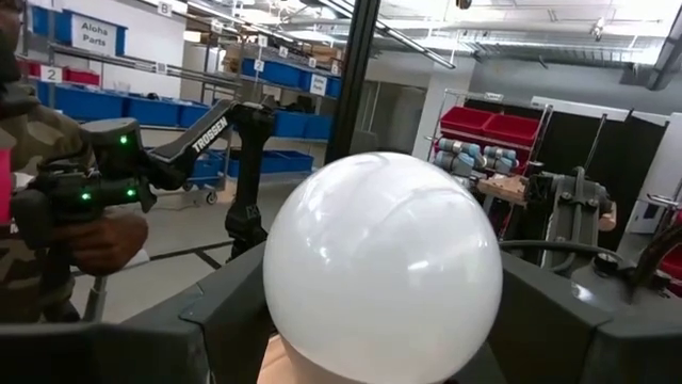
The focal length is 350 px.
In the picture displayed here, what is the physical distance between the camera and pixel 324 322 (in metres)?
0.070

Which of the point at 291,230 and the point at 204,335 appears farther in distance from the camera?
the point at 291,230

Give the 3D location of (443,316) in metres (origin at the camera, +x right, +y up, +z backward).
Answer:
(0.020, -0.024, -0.068)

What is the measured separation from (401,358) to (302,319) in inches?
0.85

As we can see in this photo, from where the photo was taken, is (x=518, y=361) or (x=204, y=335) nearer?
(x=204, y=335)

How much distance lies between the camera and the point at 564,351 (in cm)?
6.5

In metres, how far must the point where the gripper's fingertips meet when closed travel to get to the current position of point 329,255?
0.040

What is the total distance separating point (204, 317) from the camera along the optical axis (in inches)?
2.33

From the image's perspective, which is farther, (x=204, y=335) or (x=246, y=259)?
(x=246, y=259)

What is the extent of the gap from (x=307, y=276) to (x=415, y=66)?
538.9 centimetres

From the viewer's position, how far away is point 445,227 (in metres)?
0.074

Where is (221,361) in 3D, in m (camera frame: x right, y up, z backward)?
(-0.022, -0.031, -0.063)

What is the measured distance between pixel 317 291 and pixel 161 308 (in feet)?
0.096

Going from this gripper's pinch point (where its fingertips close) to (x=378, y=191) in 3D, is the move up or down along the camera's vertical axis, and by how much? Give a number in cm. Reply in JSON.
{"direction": "up", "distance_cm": 1.9}

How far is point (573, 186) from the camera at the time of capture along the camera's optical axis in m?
0.404

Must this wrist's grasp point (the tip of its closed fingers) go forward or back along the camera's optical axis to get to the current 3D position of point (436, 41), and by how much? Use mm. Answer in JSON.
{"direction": "forward", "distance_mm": 4585}

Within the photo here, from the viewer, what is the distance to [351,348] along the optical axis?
0.225 feet

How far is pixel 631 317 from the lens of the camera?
0.062 metres

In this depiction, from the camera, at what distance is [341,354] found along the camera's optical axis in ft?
0.228

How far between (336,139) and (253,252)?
0.555 m

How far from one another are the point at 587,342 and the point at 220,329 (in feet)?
0.215

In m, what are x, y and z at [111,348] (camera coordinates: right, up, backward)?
(-0.025, -0.017, -0.037)

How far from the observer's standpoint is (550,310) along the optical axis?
0.069 m

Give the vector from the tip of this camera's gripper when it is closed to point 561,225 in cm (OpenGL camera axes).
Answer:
(22.6, -1.6, -26.1)
